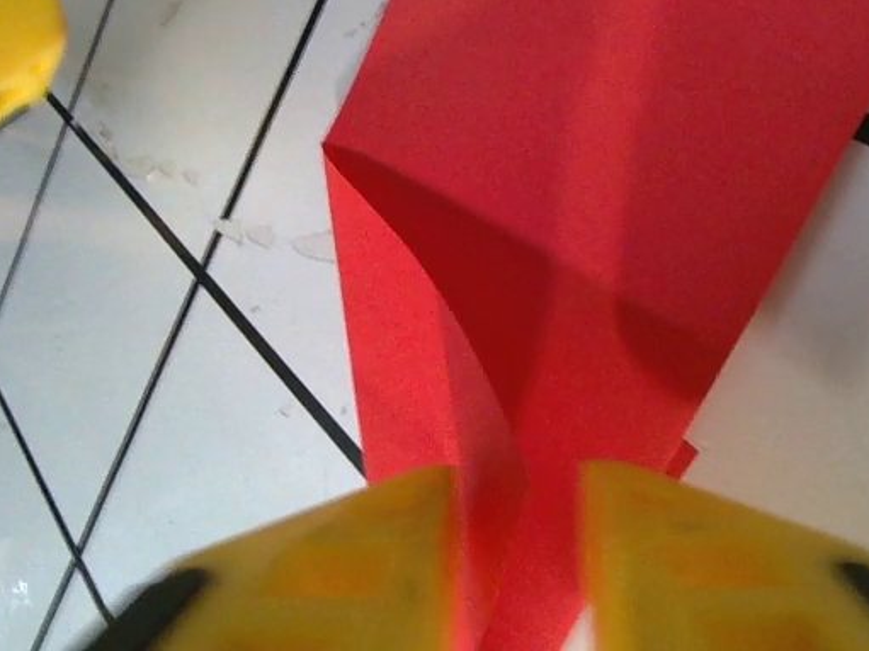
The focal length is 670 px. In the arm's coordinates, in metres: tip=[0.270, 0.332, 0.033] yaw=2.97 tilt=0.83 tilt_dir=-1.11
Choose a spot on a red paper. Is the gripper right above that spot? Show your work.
Red paper: pixel (641, 38)
Spot straight below the gripper: (582, 477)
Error right in the image ≈ 0.016 m
Error up in the image ≈ 0.070 m
Image right, in the arm's axes = (cos(yaw), sin(yaw)) = (cos(2.97), sin(2.97)) = (-0.985, 0.171)
Image up, in the arm's axes = (-sin(yaw), cos(yaw)) = (-0.171, -0.985)
Move = error right · image right + error up · image up = 0.016 · (-0.985, 0.171) + 0.070 · (-0.171, -0.985) = (-0.028, -0.066) m
New position = tip + move = (0.270, 0.332) + (-0.028, -0.066) = (0.242, 0.266) m
Length of the move = √((-0.028)² + (-0.066)²) = 0.072 m
Lined up (within 0.02 m)? 0.072 ≥ 0.02, so no
